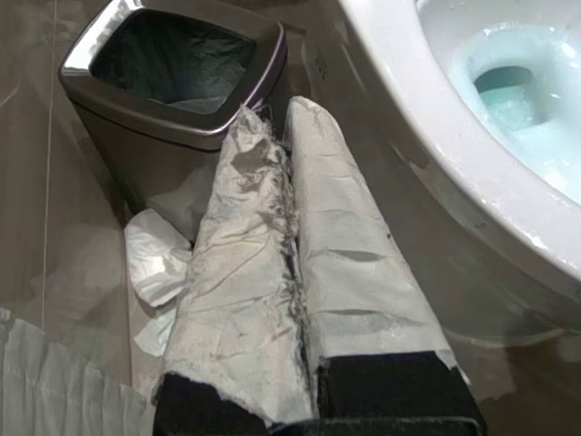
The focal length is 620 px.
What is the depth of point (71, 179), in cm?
65.1
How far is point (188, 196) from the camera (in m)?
0.704
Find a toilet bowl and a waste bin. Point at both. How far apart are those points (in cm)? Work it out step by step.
Toilet bowl: pixel (563, 43), depth ≈ 58.7 cm
Waste bin: pixel (173, 60), depth ≈ 75.3 cm
Offset in the image plane ≈ 38.6 cm
Depth offset = 75.3 − 58.7 = 16.6 cm
Total distance = √(offset in the image plane² + depth offset²) = √(38.6² + 16.6²) = 42.0 cm
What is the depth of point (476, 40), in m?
0.587
